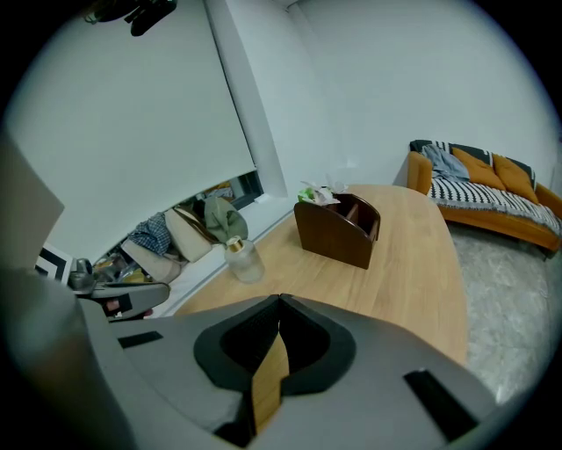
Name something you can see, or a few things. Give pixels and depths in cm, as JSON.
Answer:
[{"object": "bottle", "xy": [243, 261], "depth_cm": 25.4}]

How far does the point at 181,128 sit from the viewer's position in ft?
1.655

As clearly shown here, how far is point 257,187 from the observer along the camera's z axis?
1.028 metres

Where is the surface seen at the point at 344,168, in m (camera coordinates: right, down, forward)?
(0.781, -0.692, 1.445)

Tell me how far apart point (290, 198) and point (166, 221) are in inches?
28.96

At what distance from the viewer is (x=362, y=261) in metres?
0.223

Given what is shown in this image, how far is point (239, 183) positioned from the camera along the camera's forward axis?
111.8cm

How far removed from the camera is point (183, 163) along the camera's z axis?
0.566 m

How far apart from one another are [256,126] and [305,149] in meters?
0.411

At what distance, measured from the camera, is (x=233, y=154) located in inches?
29.73

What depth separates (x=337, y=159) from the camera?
140.2 centimetres

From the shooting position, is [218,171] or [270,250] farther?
[218,171]

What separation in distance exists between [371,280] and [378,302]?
0.145 feet

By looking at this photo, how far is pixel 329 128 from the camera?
1173 millimetres

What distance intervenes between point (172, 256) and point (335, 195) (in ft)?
2.069

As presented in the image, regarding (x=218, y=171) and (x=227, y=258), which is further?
(x=218, y=171)

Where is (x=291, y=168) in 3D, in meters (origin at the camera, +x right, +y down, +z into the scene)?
(0.081, -0.392, 0.868)
